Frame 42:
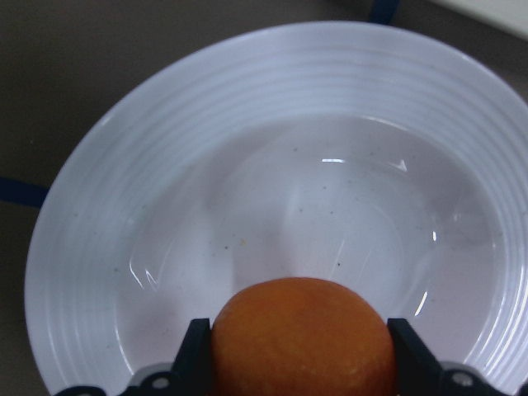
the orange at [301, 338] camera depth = 4.8 in
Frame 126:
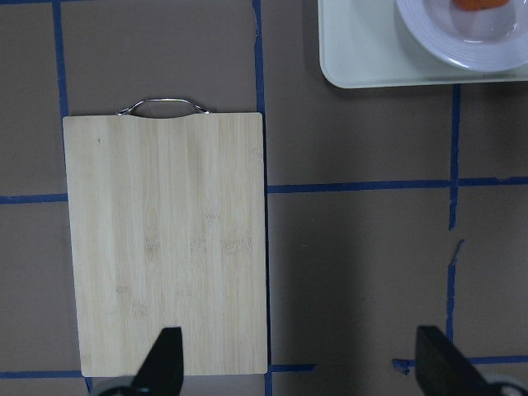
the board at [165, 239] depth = 18.6 in
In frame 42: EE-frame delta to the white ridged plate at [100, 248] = Left 2.9 in / up 1.6 in / back 0.5 in
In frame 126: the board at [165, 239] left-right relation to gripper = Left
